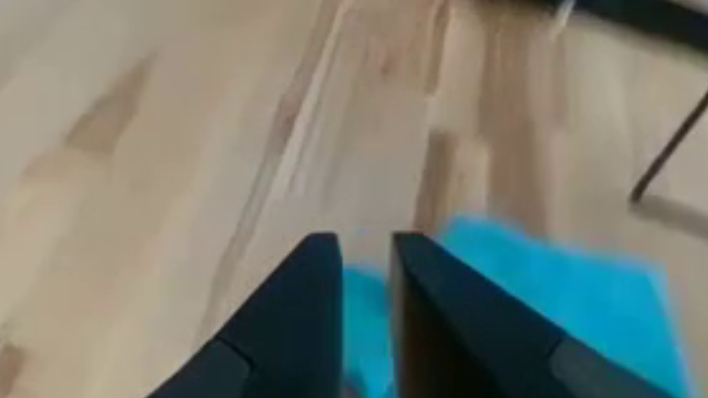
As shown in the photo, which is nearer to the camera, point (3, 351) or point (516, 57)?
point (3, 351)

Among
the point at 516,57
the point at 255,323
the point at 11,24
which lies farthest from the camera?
the point at 516,57

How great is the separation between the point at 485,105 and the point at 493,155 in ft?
0.180

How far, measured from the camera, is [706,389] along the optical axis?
19.03 inches

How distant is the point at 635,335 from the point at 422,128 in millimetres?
195

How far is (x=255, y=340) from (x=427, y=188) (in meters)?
0.463

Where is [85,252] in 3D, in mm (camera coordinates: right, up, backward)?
(-140, -27, -424)

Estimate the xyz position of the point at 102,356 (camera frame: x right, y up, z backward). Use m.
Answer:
(-0.119, -0.074, -0.388)

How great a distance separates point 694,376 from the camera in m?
0.487

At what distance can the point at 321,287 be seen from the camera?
0.088m

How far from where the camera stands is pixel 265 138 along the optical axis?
20.58 inches

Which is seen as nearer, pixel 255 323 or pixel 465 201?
pixel 255 323

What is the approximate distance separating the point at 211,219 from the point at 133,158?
6.2cm

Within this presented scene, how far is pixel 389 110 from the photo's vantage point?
580 mm

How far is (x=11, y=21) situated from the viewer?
0.532 meters

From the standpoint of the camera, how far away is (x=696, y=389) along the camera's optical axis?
1.579 ft

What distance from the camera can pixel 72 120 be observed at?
0.485m

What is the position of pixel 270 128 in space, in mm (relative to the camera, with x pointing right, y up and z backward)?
(-55, 47, -532)

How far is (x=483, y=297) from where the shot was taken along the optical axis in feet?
0.287

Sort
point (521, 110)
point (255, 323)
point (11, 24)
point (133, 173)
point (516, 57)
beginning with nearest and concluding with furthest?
point (255, 323)
point (133, 173)
point (11, 24)
point (521, 110)
point (516, 57)

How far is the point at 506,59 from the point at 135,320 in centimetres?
38.7

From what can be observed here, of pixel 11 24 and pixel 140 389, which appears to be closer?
pixel 140 389

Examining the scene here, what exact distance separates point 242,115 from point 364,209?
103mm
